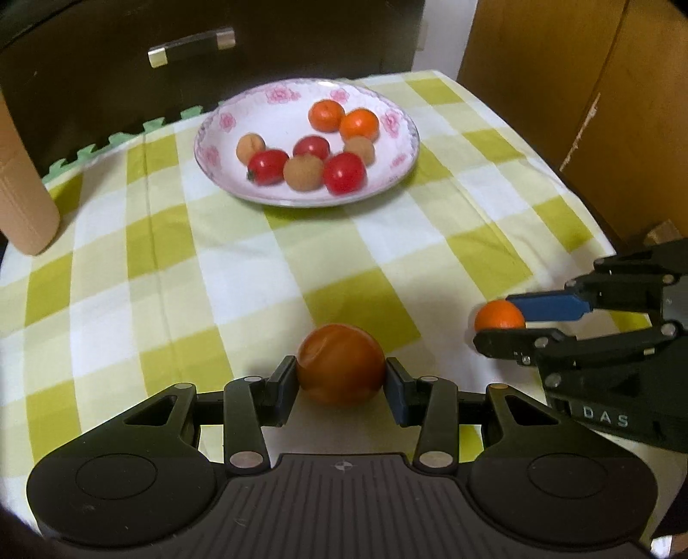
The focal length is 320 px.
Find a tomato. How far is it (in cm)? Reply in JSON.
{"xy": [341, 363], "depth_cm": 12.9}
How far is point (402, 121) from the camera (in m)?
0.256
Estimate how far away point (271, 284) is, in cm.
20.4
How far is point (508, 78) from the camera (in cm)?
63.5
